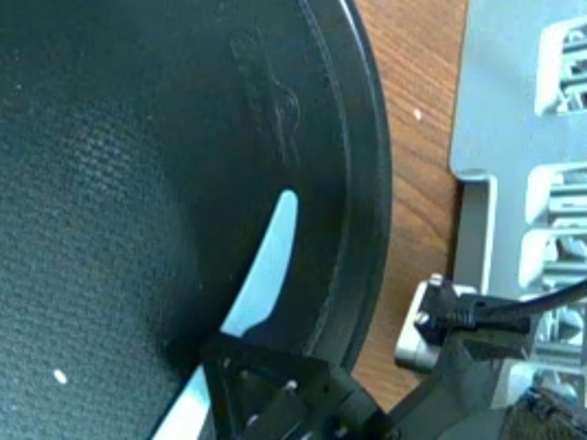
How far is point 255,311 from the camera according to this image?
382mm

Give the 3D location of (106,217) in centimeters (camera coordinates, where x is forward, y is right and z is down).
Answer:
(32.1, -8.7, -0.1)

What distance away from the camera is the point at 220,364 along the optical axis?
0.336 meters

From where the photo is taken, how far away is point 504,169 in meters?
0.481

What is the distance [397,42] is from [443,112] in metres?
0.062

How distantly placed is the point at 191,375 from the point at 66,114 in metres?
0.141

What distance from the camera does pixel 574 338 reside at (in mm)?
437

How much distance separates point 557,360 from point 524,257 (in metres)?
0.061

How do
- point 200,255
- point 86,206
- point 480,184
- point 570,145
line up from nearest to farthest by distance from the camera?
point 86,206 → point 200,255 → point 570,145 → point 480,184

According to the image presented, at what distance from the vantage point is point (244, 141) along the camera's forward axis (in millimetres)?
379

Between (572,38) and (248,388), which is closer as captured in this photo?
(248,388)

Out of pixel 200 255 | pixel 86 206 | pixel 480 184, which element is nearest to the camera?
pixel 86 206

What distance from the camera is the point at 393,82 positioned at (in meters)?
0.471

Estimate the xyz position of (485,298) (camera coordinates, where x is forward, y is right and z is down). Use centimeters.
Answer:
(29.5, 7.2, 3.0)

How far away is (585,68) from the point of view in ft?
1.556

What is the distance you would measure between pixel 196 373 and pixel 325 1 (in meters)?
0.217

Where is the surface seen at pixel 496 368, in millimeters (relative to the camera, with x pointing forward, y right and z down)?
(278, 71, 54)

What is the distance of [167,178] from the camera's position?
0.345 metres

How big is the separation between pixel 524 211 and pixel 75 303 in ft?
0.934

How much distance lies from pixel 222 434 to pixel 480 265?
9.05 inches

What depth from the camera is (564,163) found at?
45.7 centimetres

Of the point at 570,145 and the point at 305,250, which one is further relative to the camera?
the point at 570,145
